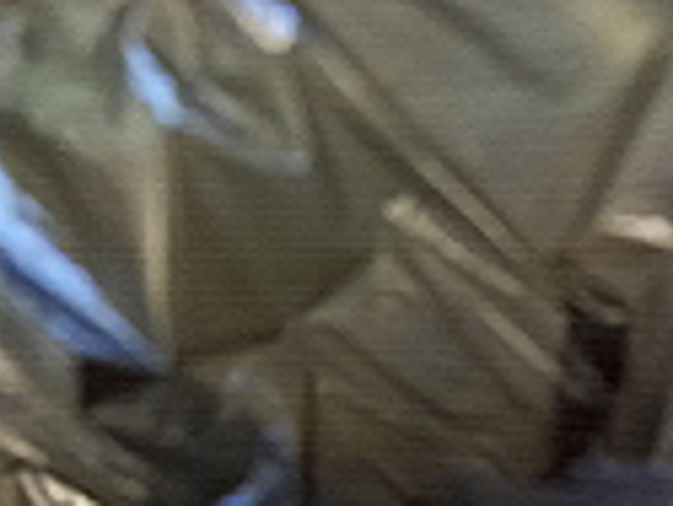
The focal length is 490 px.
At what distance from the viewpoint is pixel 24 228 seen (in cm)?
14.4

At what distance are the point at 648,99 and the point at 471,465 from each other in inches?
4.88

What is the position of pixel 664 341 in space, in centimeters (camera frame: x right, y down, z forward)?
(7.9, 2.2, 12.5)

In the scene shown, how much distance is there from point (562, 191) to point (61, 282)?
15.8 centimetres

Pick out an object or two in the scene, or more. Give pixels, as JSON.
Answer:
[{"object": "trash bag", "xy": [417, 293]}]

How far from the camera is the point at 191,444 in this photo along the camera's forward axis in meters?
0.131

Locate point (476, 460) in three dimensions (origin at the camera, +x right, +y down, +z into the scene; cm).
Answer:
(4.0, 5.9, 14.2)

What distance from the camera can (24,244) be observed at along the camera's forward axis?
0.466ft

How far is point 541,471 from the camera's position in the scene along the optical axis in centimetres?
14.1

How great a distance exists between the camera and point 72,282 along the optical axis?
14.1cm

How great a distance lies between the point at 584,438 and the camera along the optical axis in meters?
0.139

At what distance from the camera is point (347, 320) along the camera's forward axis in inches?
6.06

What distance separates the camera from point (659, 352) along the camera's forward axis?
126mm
